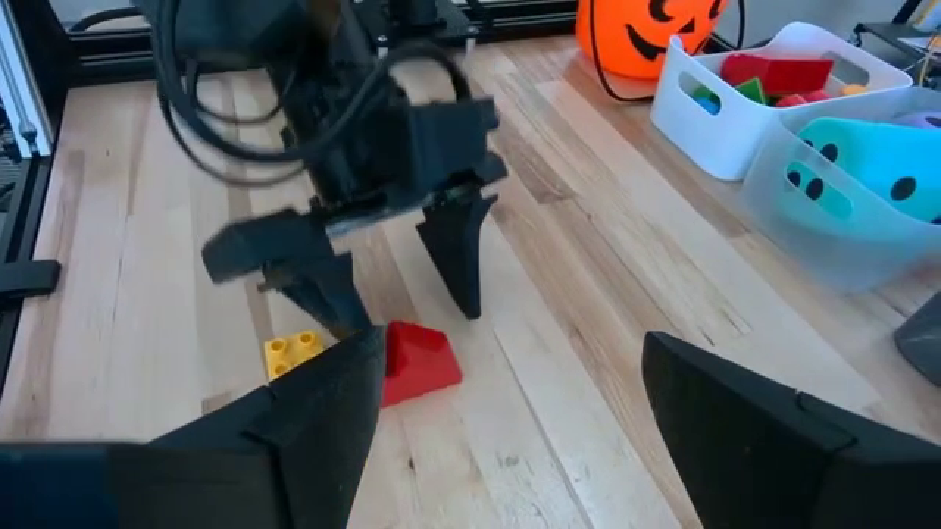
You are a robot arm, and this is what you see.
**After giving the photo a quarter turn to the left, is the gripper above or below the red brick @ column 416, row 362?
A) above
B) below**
A) above

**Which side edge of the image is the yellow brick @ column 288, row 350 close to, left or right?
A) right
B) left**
B) left

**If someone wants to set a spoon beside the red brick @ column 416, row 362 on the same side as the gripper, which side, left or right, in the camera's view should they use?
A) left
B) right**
B) right

